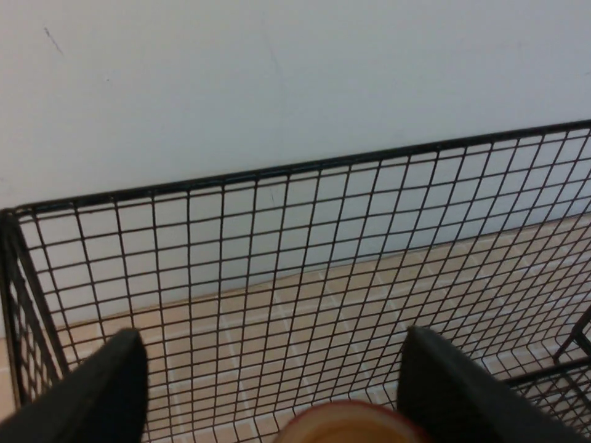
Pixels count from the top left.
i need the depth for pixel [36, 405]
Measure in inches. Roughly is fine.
The camera is 3 inches from pixel [36, 405].
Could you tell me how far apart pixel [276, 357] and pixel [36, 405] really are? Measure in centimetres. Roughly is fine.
Straight line: 36 centimetres.
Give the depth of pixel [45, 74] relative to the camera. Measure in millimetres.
It's about 279 millimetres away.
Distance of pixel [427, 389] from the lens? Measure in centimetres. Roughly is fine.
10 centimetres or so.
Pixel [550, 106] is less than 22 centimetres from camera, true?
Nope.
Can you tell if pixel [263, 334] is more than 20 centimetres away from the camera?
Yep.
